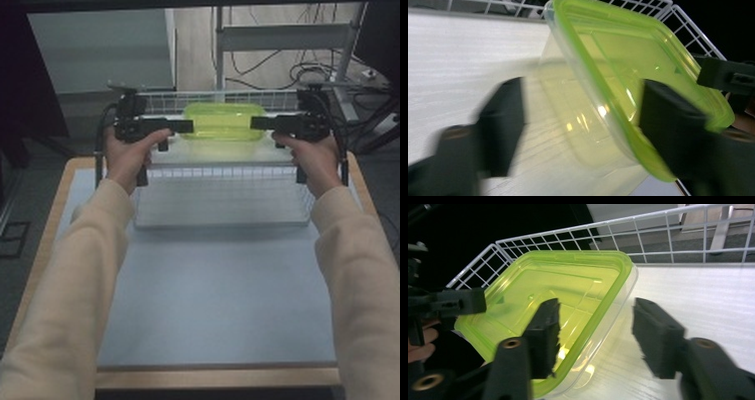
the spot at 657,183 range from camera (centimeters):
48.7
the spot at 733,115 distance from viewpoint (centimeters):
23.6
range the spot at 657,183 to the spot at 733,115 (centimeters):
30.2
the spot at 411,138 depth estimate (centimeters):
24.2
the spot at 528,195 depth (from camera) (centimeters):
28.7
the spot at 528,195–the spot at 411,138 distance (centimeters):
15.8
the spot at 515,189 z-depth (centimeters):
28.1
